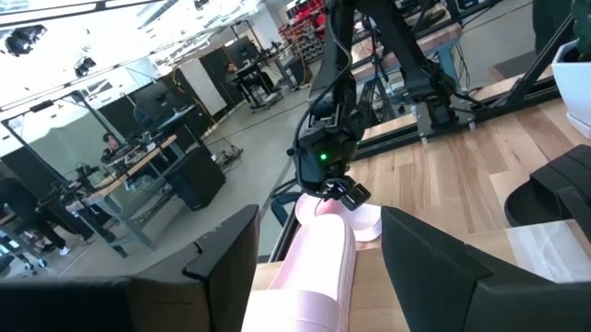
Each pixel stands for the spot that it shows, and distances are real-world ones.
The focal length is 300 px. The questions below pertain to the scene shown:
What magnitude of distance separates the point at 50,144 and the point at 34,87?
73.6cm

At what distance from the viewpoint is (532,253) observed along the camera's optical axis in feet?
0.797

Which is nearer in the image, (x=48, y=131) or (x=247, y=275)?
(x=247, y=275)

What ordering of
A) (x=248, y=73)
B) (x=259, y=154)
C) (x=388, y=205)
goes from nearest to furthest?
(x=388, y=205) → (x=259, y=154) → (x=248, y=73)

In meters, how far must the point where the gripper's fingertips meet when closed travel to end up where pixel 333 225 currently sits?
0.265

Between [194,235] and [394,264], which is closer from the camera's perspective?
[394,264]

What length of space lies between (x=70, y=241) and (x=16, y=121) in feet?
4.847

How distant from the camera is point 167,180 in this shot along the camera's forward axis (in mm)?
3577

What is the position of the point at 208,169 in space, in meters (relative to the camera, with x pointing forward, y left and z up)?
(3.818, 1.139, -0.004)

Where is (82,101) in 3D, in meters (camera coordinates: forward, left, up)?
(3.650, 2.650, 0.828)

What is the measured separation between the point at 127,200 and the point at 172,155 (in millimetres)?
751

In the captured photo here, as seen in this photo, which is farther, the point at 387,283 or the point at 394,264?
the point at 387,283

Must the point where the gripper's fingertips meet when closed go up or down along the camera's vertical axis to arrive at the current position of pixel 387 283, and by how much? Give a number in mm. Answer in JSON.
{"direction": "down", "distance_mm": 92}

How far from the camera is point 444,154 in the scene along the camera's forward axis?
665mm

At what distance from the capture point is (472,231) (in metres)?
0.465

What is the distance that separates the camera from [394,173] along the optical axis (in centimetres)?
70.2

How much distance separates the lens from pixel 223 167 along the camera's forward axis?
4374 mm

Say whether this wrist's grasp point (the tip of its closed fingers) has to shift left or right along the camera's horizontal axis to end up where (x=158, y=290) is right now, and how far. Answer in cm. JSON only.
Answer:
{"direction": "left", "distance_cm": 2.9}

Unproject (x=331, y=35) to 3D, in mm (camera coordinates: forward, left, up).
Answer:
(437, -51, 196)

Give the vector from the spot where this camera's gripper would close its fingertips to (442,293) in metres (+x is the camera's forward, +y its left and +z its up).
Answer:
(-0.041, -0.024, -0.010)

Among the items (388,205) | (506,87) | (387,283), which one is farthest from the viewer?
(506,87)

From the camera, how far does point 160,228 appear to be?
381.5 cm

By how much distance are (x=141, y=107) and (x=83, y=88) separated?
2.318 ft

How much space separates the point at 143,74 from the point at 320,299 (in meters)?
4.849

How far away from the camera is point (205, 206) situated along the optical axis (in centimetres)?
366.1

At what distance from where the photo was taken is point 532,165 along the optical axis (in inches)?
20.13

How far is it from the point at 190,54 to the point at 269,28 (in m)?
1.435
